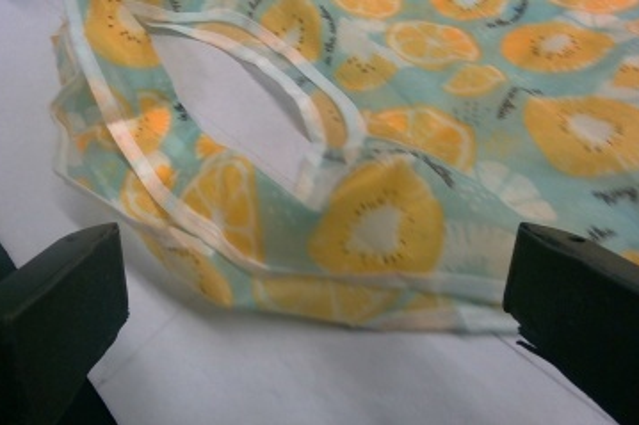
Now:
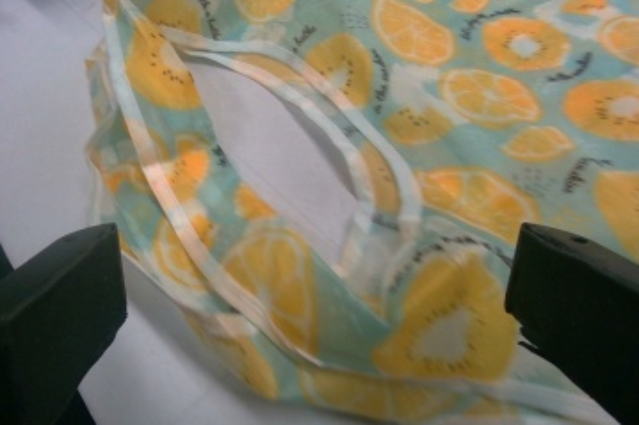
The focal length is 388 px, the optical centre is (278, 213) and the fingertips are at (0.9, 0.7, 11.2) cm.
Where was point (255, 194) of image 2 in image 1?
[214, 141]
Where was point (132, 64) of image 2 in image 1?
[91, 27]
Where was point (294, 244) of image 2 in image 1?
[240, 166]
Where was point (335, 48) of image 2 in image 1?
[286, 8]
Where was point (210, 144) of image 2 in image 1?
[171, 102]
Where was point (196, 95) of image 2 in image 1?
[154, 54]
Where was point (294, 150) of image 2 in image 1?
[252, 103]
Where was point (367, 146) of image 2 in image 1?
[317, 92]
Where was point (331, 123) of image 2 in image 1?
[285, 75]
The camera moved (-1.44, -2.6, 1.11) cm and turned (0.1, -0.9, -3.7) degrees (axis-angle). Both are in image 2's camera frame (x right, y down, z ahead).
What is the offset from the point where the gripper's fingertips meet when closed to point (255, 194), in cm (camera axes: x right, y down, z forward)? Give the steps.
Same point in image 1: (214, 141)
Lens distortion: small
Without the rotation = (214, 141) rotated by (-0.1, 0.9, 3.7) degrees = (225, 138)
Parallax in y = 138 - 194 = -56 px
Pixels from centre = 138 - 213 = -75 px
Depth = (focal length · move down - pixels from centre · move ahead) / parallax = (388 · (-2.6) - (-75) · 1.11) / (-56) = (-1008.8 - (-83.25)) / (-56) = -925.55 / (-56) = 16.5 cm
Right of the camera = (x - centre x) · depth / focal length = (255 - 278) · 16.5 / 388 = -1.0 cm
Down from the camera = (y - centre y) · depth / focal length = (194 - 213) · 16.5 / 388 = -0.8 cm
Offset = (right, down, depth) - fingertips = (-1.0, -0.8, 16.5) - (0.9, 0.7, 11.2) = (-1.9, -1.5, 5.3) cm
If I closed now, would that point be between the fingertips? no
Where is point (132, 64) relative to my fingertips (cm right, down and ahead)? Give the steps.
Same point in image 1: (91, 27)
Lens distortion: small
Without the rotation = (91, 27) rotated by (-0.1, 0.9, 3.7) degrees = (111, 18)
Parallax in y = 18 - 64 = -46 px
Pixels from centre = 18 - 213 = -195 px
Depth = (focal length · move down - pixels from centre · move ahead) / parallax = (388 · (-2.6) - (-195) · 1.11) / (-46) = (-1008.8 - (-216.45)) / (-46) = -792.35 / (-46) = 17.2 cm
Right of the camera = (x - centre x) · depth / focal length = (132 - 278) · 17.2 / 388 = -6.5 cm
Down from the camera = (y - centre y) · depth / focal length = (64 - 213) · 17.2 / 388 = -6.6 cm
Offset = (right, down, depth) - fingertips = (-6.5, -6.6, 17.2) - (0.9, 0.7, 11.2) = (-7.4, -7.3, 6.0) cm
If I closed now, would that point be between the fingertips? no
